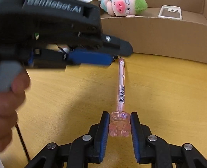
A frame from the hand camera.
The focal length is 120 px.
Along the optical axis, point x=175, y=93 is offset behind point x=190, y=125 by 34 mm.
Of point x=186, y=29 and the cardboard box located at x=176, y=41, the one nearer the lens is point x=186, y=29.
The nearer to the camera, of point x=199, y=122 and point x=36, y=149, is point x=199, y=122.
